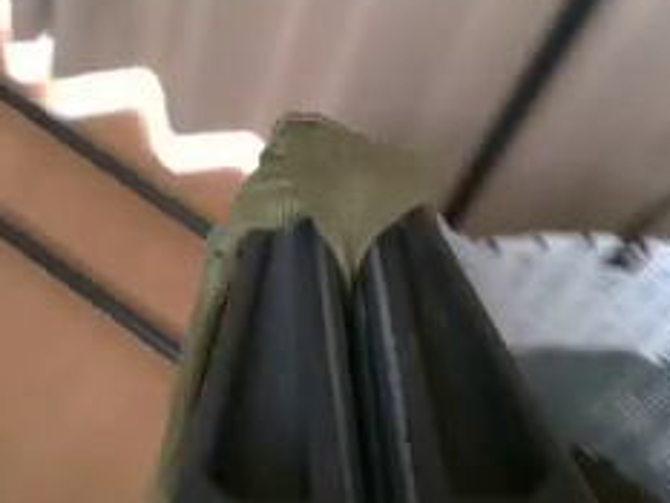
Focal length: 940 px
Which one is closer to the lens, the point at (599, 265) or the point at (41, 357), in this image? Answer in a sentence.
That would be the point at (599, 265).

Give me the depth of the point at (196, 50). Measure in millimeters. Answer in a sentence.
It's roughly 1081 mm from the lens.

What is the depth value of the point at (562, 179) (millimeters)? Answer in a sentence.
Its depth is about 979 mm.

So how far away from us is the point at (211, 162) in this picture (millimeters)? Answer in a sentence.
I'd say 1215 mm.

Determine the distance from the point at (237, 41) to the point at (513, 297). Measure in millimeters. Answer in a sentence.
It comes to 533 mm.

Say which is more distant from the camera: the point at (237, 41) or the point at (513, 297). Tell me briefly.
the point at (237, 41)

